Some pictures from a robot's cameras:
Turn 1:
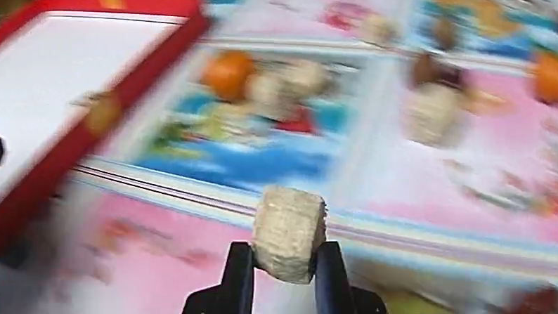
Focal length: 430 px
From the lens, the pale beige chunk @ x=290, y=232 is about one hundred seventeen millimetres away.
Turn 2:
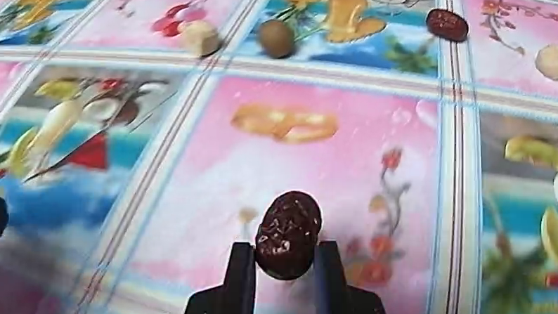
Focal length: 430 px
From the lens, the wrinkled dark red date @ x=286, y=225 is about one hundred twenty-one millimetres away.
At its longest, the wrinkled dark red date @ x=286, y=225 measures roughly twenty-seven millimetres.
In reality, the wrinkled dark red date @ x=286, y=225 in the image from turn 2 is seventeen millimetres wide.
